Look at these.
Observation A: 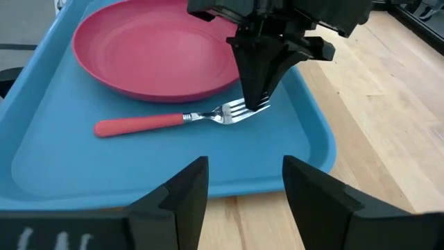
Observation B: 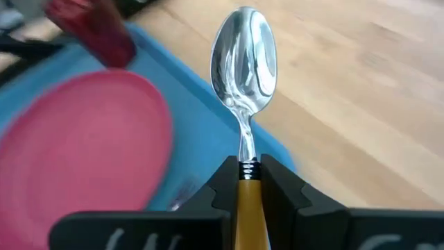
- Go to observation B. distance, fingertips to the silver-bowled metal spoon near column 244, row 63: 5 cm
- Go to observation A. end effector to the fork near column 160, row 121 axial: 14 cm
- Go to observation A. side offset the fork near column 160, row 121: 8 cm left
